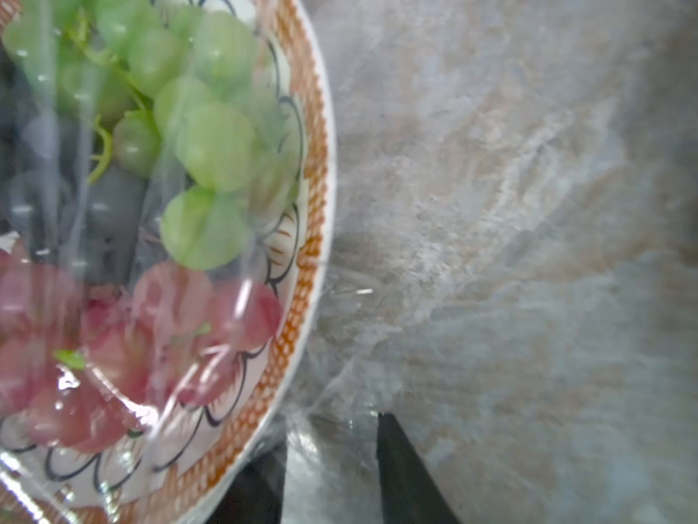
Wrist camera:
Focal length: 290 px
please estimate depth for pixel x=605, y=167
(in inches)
~3.7 inches.
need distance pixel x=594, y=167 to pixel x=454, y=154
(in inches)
~1.7 inches.
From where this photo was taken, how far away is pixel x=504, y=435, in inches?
~3.7 inches.
